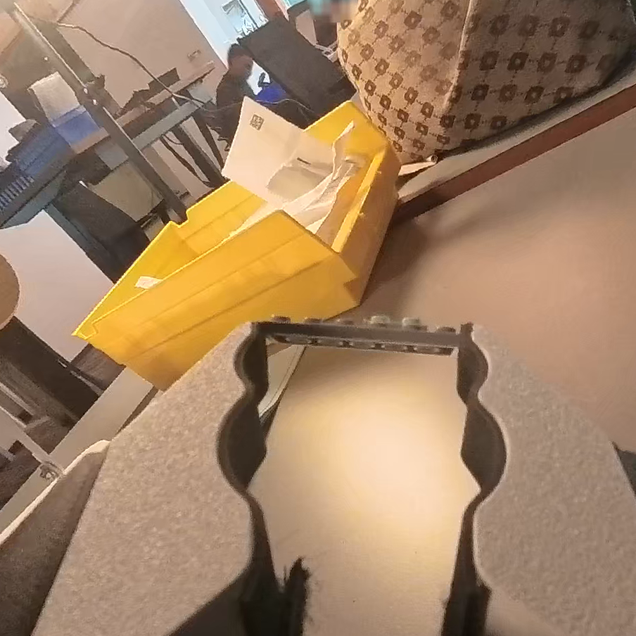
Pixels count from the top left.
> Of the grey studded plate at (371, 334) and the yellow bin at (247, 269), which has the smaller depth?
The grey studded plate.
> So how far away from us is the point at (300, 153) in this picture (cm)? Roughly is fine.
58cm.
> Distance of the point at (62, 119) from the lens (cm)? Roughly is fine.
225cm.
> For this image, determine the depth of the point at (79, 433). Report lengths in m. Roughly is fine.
0.68m.
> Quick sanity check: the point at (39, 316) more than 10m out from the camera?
No.
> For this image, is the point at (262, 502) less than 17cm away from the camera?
No.
